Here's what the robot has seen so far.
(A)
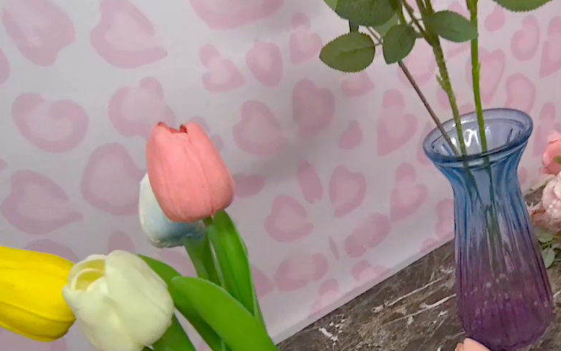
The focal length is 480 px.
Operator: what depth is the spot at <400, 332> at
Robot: approximately 558 millimeters
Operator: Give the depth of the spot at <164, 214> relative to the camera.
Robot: approximately 255 millimeters
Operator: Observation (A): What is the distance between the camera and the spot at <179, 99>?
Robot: approximately 598 millimeters
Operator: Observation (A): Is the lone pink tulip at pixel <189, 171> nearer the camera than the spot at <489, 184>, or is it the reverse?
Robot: the lone pink tulip at pixel <189, 171>
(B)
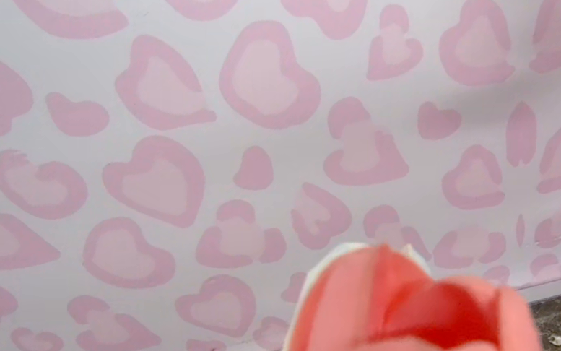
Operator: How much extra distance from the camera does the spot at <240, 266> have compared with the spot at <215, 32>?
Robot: approximately 89 millimeters
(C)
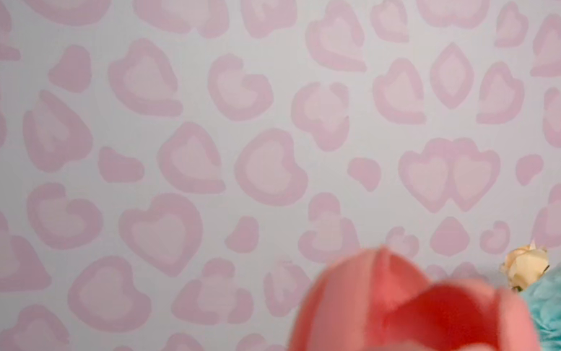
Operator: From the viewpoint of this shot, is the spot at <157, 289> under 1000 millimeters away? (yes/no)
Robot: yes
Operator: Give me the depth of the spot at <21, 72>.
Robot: approximately 512 millimeters
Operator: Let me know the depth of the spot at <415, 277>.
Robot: approximately 82 millimeters
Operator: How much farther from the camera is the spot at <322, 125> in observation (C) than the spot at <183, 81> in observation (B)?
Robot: 123 millimeters
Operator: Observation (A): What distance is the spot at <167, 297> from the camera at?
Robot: approximately 228 millimeters
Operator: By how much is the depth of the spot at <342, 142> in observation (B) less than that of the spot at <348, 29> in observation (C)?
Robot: 104 millimeters
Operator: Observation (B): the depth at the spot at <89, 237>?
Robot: approximately 461 millimeters
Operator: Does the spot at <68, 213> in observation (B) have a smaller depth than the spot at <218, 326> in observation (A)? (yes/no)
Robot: no
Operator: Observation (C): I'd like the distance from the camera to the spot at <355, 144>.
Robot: approximately 522 millimeters
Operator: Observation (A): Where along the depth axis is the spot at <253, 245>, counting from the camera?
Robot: approximately 649 millimeters
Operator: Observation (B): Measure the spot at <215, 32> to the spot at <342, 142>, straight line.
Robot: approximately 114 millimeters
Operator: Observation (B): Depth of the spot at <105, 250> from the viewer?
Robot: approximately 465 millimeters
